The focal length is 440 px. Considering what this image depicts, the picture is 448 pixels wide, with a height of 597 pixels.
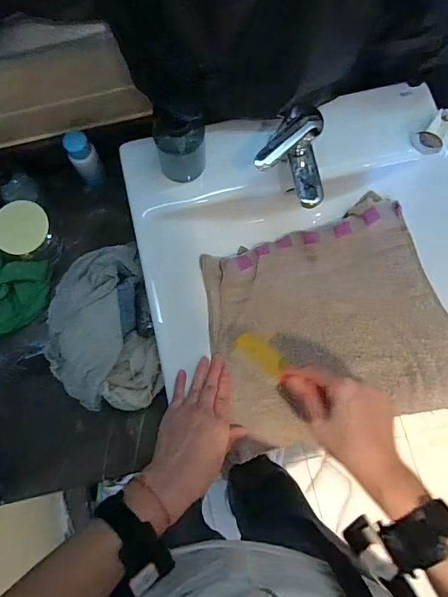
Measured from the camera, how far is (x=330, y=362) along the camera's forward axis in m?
0.620

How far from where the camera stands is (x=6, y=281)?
0.678 meters

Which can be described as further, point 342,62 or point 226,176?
point 226,176

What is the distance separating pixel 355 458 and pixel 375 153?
431mm

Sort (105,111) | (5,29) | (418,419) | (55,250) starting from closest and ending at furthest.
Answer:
(5,29)
(105,111)
(55,250)
(418,419)

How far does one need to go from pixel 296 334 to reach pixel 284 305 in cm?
4.9

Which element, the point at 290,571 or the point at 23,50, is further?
the point at 290,571

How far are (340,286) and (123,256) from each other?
1.122 feet

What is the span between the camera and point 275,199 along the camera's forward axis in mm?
670

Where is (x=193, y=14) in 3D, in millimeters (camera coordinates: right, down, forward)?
(-28, -270, 382)

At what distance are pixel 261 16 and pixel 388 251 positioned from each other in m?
0.390

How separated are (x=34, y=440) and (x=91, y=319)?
0.213 meters

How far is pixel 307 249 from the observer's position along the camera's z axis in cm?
68.1

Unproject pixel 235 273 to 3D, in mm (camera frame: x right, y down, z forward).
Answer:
(16, -39, 646)

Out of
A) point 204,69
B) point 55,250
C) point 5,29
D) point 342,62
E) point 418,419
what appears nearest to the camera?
point 5,29

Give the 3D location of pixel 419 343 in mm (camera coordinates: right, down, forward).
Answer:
(257, 56, 612)

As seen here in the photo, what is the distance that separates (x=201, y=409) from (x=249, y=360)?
11.3 centimetres

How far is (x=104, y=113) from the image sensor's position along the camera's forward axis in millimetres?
631

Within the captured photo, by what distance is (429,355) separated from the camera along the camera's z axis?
0.599m

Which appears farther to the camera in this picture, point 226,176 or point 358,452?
point 226,176

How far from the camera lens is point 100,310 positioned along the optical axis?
639 millimetres

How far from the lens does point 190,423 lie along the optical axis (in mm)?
492

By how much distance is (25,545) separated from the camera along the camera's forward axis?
1.923ft
